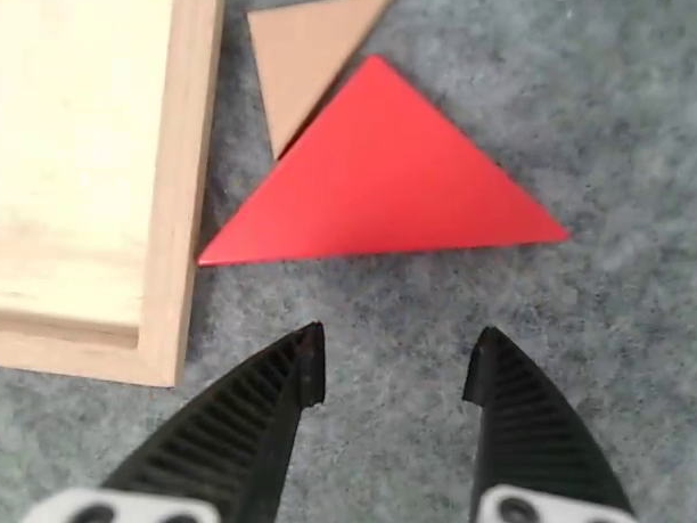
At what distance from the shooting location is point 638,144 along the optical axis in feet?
0.452

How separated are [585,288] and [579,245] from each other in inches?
0.51

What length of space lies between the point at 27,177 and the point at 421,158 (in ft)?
0.329

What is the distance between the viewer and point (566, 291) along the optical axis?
0.145 m

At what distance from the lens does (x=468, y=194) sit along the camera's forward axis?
0.131 meters

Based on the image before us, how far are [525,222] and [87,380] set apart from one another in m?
0.128

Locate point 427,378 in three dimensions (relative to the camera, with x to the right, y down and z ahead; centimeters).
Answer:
(2.3, 3.4, 14.9)

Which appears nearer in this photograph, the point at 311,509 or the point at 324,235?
the point at 324,235

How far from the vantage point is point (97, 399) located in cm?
14.8

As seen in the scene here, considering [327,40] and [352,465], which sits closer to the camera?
[327,40]

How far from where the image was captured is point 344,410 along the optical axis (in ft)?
0.494

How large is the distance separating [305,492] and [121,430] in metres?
0.057

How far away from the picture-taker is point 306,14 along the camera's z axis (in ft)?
0.407

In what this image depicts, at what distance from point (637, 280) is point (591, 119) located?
48 millimetres

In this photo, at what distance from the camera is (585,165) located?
0.455ft

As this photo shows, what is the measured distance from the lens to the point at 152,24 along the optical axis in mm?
127

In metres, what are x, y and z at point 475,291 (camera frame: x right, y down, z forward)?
(0.036, 0.008, 0.145)

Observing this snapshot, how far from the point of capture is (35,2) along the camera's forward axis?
126 millimetres

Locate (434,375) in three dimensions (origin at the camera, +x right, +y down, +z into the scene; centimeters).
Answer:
(2.5, 3.3, 14.9)

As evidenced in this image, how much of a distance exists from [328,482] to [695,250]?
126mm
